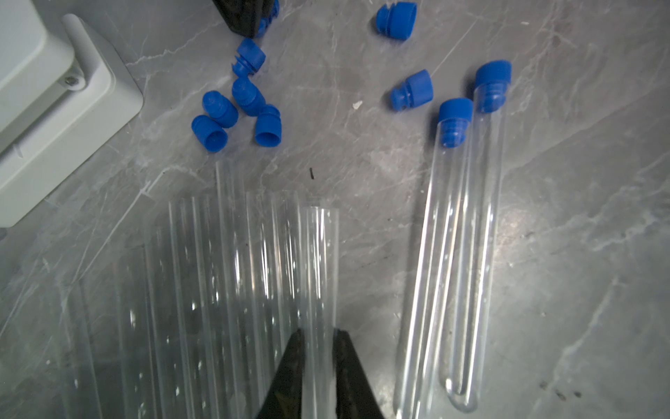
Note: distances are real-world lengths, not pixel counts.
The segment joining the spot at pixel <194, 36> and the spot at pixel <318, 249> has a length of 16.4 cm.
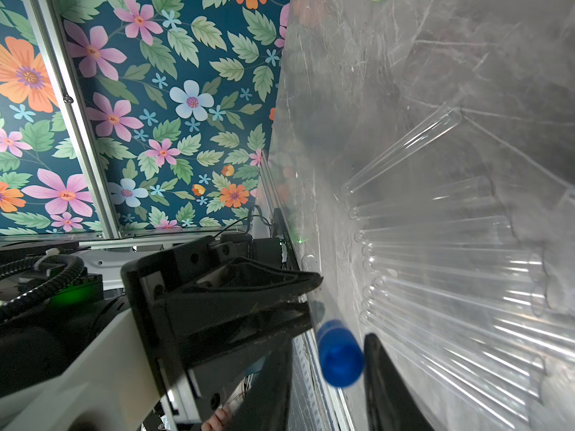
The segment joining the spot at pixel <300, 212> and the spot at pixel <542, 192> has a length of 33.5 cm.
